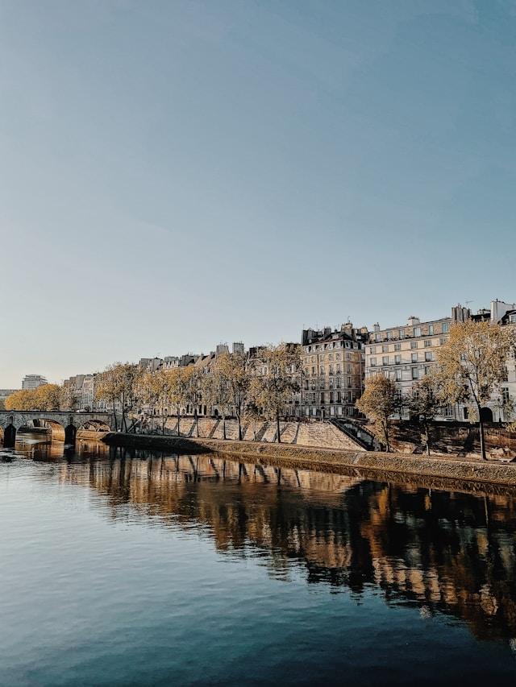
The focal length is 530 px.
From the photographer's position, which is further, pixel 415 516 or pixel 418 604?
pixel 415 516

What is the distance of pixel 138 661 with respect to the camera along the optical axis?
18.6 metres

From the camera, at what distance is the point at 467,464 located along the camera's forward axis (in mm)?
59438

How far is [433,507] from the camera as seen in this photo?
4553 centimetres

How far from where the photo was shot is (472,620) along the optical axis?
21812mm

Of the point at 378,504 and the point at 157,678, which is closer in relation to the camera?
the point at 157,678

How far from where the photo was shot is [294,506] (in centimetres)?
4622

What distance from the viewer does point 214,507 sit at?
45562mm

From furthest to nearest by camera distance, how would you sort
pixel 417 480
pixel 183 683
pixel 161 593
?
pixel 417 480
pixel 161 593
pixel 183 683

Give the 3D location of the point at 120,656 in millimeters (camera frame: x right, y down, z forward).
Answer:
(-4867, 11104, 18906)

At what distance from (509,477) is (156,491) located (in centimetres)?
3643

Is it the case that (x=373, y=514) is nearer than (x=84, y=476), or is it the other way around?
(x=373, y=514)

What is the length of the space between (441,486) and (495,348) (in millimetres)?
17805

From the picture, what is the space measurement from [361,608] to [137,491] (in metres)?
35.9

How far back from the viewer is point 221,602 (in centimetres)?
2403

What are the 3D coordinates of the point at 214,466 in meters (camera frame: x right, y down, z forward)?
(-6.27, 17.93, 77.62)

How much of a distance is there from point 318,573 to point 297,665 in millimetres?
9737

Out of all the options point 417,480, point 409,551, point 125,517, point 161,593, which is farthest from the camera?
point 417,480

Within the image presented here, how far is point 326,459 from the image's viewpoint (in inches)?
2975

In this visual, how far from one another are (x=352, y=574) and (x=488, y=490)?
32.4 metres

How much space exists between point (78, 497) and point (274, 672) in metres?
37.5

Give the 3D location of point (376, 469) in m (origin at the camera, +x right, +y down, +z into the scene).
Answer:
(14.89, 15.85, 67.31)

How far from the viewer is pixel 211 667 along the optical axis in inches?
716
